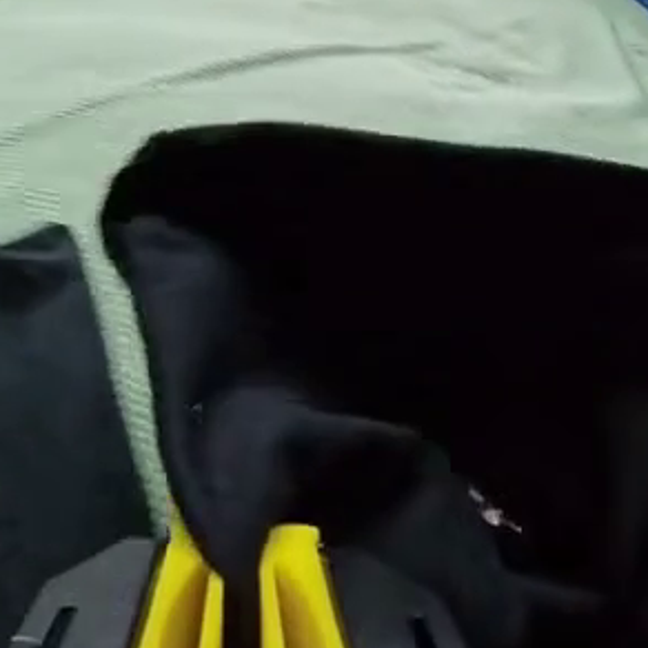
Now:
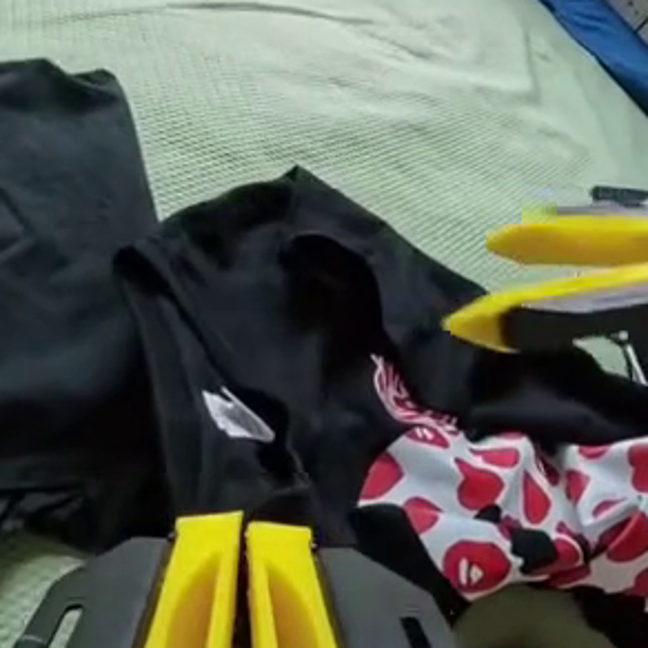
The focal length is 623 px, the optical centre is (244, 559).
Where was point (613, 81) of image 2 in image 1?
out of view
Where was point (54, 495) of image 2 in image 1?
out of view
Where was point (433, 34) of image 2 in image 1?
[509, 46]
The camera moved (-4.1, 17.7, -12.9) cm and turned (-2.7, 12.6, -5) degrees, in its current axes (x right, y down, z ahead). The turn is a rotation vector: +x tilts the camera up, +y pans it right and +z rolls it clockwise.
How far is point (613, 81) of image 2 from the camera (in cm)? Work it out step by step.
Match in image 1: out of view, so can't triangulate
Depth ≈ 102.8 cm
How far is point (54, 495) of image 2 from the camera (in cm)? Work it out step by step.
Match in image 1: out of view, so can't triangulate
Depth ≈ 31.4 cm
